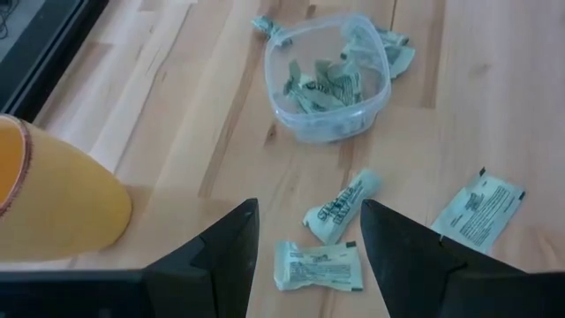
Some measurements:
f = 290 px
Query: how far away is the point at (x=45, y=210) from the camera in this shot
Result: about 163 mm
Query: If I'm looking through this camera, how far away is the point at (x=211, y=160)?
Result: about 251 mm
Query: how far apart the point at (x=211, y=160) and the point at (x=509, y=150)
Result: about 232 mm
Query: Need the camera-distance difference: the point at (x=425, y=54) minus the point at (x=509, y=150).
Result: about 44 mm
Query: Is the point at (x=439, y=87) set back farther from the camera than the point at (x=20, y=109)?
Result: no
